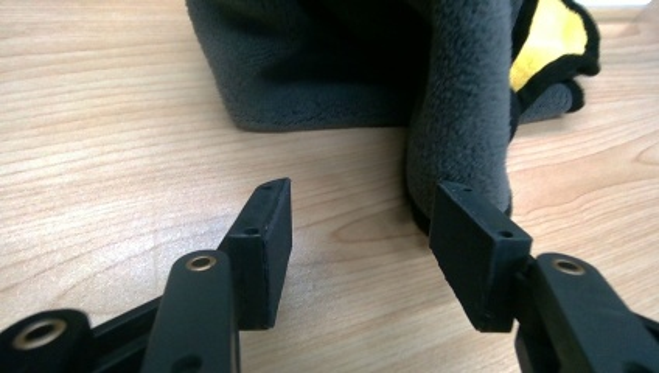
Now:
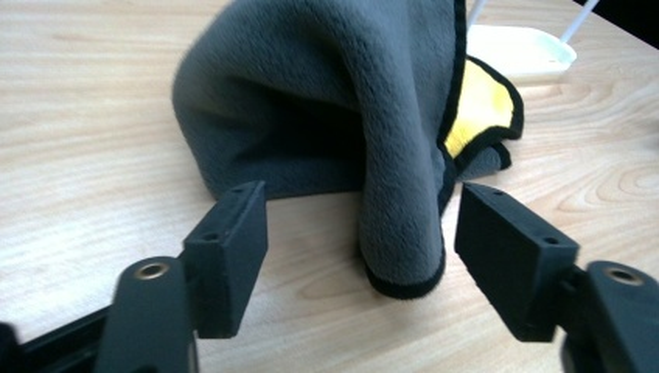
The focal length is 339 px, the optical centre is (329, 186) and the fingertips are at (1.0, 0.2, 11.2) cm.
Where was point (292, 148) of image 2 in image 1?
[327, 69]
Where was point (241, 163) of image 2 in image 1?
[267, 85]
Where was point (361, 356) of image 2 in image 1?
[404, 310]
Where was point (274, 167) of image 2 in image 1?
[305, 91]
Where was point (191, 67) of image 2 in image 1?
out of view
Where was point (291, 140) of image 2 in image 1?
[326, 58]
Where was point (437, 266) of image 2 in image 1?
[507, 206]
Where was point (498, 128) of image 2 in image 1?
[574, 56]
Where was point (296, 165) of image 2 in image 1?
[331, 90]
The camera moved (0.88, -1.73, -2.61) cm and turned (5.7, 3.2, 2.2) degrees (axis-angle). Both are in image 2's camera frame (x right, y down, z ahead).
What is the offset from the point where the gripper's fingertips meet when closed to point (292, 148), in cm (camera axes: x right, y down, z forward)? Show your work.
Same point in image 1: (327, 69)
Lens distortion: small
Corrected for the turn = (327, 69) rotated by (-5.7, -3.2, -2.2) degrees = (305, 106)
Parallax in y = 106 − 148 = -42 px
Pixels from centre = 106 − 186 = -80 px
Depth = (focal length × move down − pixels from centre × move ahead) ÷ parallax = (339 × (-1.73) − (-80) × (-2.61)) ÷ (-42) = (-586.47 − 208.8) ÷ (-42) = -795.27 ÷ (-42) = 18.9 cm
Right of the camera = (x − centre x) × depth ÷ focal length = (292 − 329) × 18.9 ÷ 339 = -2.1 cm
Down from the camera = (y − centre y) × depth ÷ focal length = (148 − 186) × 18.9 ÷ 339 = -2.1 cm
From the fingertips = (right, down, depth) − fingertips = (-2.1, -2.1, 18.9) − (1.0, 0.2, 11.2) = (-3.1, -2.3, 7.7) cm
Between the fingers? no
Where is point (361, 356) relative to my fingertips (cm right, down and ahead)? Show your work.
Same point in image 1: (404, 310)
Lens distortion: small
Corrected for the turn = (404, 310) rotated by (-5.7, -3.2, -2.2) degrees = (393, 345)
Parallax in x = 393 − 361 = 32 px
Pixels from centre = 393 − 329 = 64 px
Depth = (focal length × move right − pixels from centre × move ahead) ÷ parallax = (339 × 0.88 − 64 × (-2.61)) ÷ 32 = (298.32 − (-167.04)) ÷ 32 = 465.36 ÷ 32 = 14.5 cm
Right of the camera = (x − centre x) × depth ÷ focal length = (361 − 329) × 14.5 ÷ 339 = 1.4 cm
Down from the camera = (y − centre y) × depth ÷ focal length = (356 − 186) × 14.5 ÷ 339 = 7.3 cm
From the fingertips = (right, down, depth) − fingertips = (1.4, 7.3, 14.5) − (1.0, 0.2, 11.2) = (0.4, 7.1, 3.3) cm
Between the fingers? no
